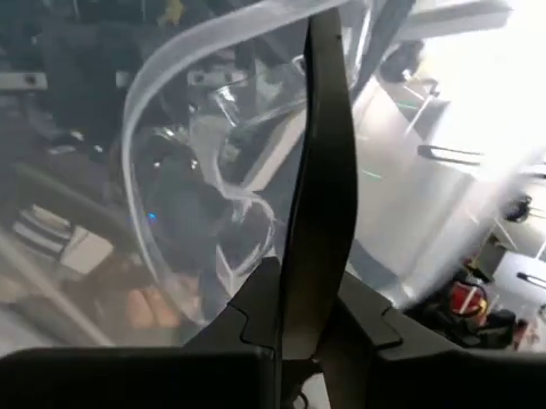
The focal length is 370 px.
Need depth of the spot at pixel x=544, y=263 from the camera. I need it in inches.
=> 128.3 in
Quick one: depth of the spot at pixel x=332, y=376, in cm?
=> 7.9 cm
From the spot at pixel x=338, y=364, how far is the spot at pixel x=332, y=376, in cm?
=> 0.7 cm
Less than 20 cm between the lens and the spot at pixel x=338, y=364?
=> yes
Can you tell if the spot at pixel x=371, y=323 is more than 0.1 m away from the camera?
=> no
